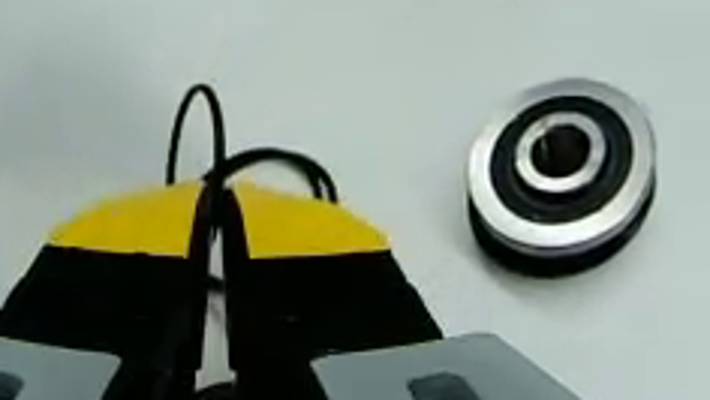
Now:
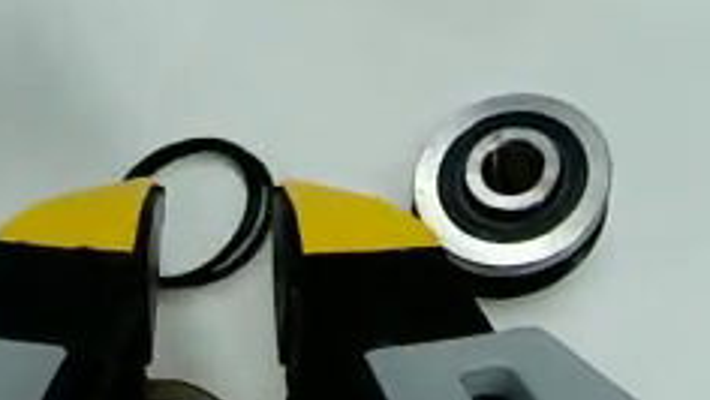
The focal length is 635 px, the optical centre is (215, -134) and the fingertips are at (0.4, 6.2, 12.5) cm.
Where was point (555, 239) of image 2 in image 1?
[602, 219]
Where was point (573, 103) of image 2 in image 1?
[616, 86]
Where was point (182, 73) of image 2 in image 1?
[237, 83]
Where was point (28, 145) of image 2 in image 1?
[90, 160]
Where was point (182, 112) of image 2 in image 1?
[243, 124]
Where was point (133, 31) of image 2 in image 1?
[186, 47]
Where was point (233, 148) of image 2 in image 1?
[290, 155]
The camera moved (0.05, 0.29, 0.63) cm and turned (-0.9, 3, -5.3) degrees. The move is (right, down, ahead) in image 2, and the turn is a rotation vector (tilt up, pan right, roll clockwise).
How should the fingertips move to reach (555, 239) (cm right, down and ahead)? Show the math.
Match in image 1: (602, 219)
Lens distortion: too large to triangulate
Estimated depth ≈ 9.1 cm
Right of the camera ≈ 6.3 cm
Down from the camera ≈ 7.0 cm
From the fingertips = (right, down, depth) - fingertips = (6.3, 7.0, 9.1) - (0.4, 6.2, 12.5) = (5.9, 0.8, -3.4) cm
Between the fingers? no
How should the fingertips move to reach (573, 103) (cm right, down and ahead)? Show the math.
Match in image 1: (616, 86)
Lens distortion: too large to triangulate
Estimated depth ≈ 13.1 cm
Right of the camera ≈ 8.8 cm
Down from the camera ≈ 5.9 cm
From the fingertips = (right, down, depth) - fingertips = (8.8, 5.9, 13.1) - (0.4, 6.2, 12.5) = (8.4, -0.3, 0.6) cm
Between the fingers? no
